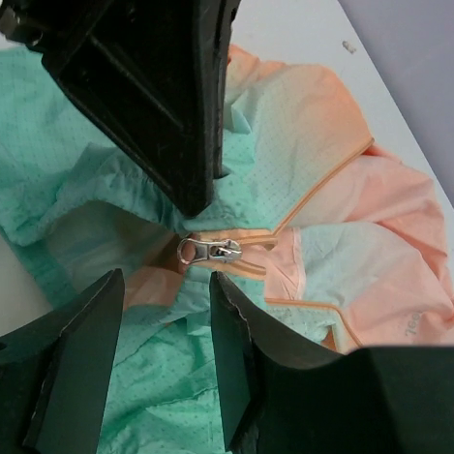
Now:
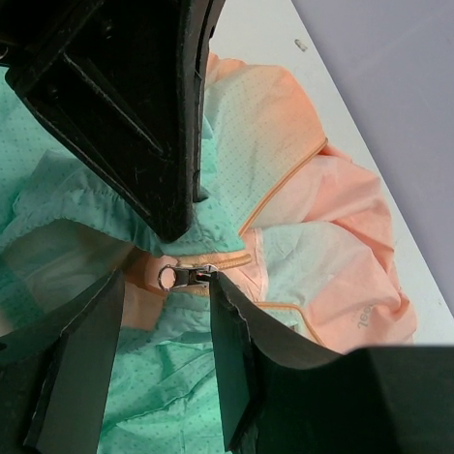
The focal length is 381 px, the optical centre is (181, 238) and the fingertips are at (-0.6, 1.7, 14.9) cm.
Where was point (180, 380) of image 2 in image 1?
[211, 372]
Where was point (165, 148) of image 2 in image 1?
[185, 124]
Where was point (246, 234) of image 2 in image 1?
[283, 232]
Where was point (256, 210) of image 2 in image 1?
[295, 208]
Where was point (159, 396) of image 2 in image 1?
[189, 386]
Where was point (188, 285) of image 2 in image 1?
[208, 259]
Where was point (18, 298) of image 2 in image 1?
[59, 283]
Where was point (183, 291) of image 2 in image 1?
[203, 266]
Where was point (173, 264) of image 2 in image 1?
[194, 239]
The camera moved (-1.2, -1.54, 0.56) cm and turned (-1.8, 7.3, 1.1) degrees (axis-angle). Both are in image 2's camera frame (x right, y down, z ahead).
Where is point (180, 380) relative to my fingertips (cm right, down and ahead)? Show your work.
In image 1: (211, 372)
Lens distortion: small
Corrected for the turn = (211, 372) rotated by (1.8, -7.3, -1.1) degrees = (165, 358)
Shift in y = 358 - 380 = -22 px
Pixels from centre = 358 - 238 = 120 px
Depth = (focal length * move down - pixels from centre * move ahead) / shift = (381 * (-1.54) - 120 * 0.56) / (-22) = (-586.74 - 67.2) / (-22) = -653.94 / (-22) = 29.7 cm
Right of the camera = (x - centre x) * depth / focal length = (180 - 181) * 29.7 / 381 = -0.1 cm
Down from the camera = (y - centre y) * depth / focal length = (380 - 238) * 29.7 / 381 = 11.1 cm
Offset = (right, down, depth) - fingertips = (-0.1, 11.1, 29.7) - (-0.6, 1.7, 14.9) = (0.5, 9.4, 14.8) cm
If I closed now, would that point be between the fingertips? no
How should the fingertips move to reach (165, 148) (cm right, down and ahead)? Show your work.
In image 1: (185, 124)
Lens distortion: small
Corrected for the turn = (185, 124) rotated by (1.8, -7.3, -1.1) degrees = (134, 110)
Shift in y = 110 - 148 = -38 px
Pixels from centre = 110 - 238 = -128 px
Depth = (focal length * move down - pixels from centre * move ahead) / shift = (381 * (-1.54) - (-128) * 0.56) / (-38) = (-586.74 - (-71.68)) / (-38) = -515.06 / (-38) = 13.6 cm
Right of the camera = (x - centre x) * depth / focal length = (165 - 181) * 13.6 / 381 = -0.6 cm
Down from the camera = (y - centre y) * depth / focal length = (148 - 238) * 13.6 / 381 = -3.2 cm
Offset = (right, down, depth) - fingertips = (-0.6, -3.2, 13.6) - (-0.6, 1.7, 14.9) = (0.0, -4.9, -1.3) cm
If I closed now, would that point be between the fingertips? no
